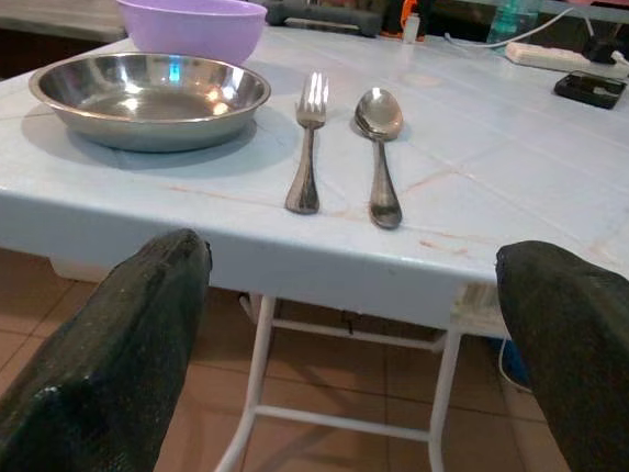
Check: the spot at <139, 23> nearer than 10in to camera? No.
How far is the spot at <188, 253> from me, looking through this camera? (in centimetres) Depth: 8.6cm.
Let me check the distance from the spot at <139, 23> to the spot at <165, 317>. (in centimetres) 39.1cm or so.
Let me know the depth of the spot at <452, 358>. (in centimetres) About 76.8cm from the camera.
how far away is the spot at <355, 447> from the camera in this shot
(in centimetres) Maybe 89.3cm.
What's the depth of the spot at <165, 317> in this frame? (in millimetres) 74mm from the camera.
